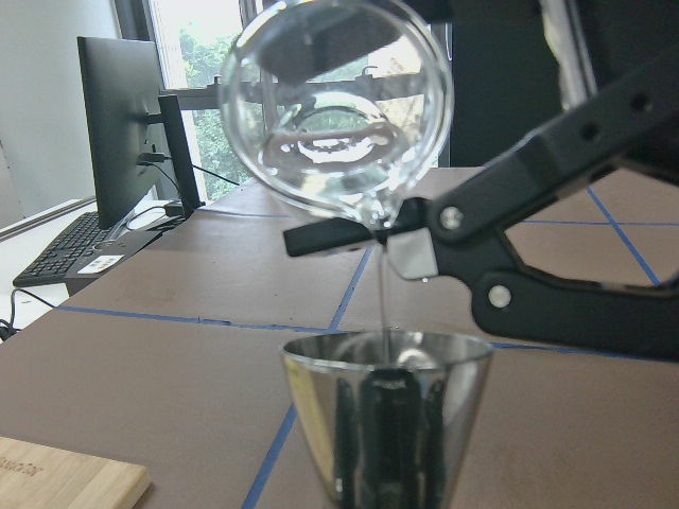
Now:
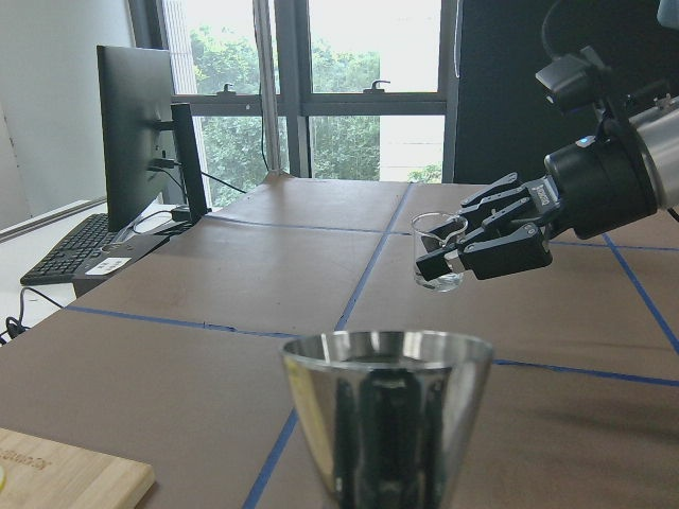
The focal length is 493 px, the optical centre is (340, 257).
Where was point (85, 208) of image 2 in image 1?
[77, 207]
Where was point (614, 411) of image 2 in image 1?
[624, 392]
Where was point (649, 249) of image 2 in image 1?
[652, 225]
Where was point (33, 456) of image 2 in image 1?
[23, 462]
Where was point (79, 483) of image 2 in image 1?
[71, 488]
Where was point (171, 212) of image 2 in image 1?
[164, 208]
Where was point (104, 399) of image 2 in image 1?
[97, 400]
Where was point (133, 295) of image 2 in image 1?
[125, 292]
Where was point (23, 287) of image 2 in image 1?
[15, 289]
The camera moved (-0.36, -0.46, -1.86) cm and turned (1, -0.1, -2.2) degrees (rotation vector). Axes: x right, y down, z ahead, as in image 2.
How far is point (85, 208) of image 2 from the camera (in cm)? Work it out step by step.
Match in image 1: (77, 207)
Lens distortion: small
Without the rotation = (77, 207) rotated by (-1, 0.1, 2.2) degrees = (81, 206)
Parallax in x = 81 - 85 = -4 px, too small to triangulate
Estimated depth ≈ 152.0 cm
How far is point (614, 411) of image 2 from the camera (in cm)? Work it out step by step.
Match in image 1: (624, 392)
Lens distortion: small
Without the rotation = (624, 392) rotated by (-1, 0.1, 2.2) degrees = (621, 412)
Parallax in x = 621 - 614 = 7 px, too small to triangulate
Estimated depth ≈ 47.8 cm
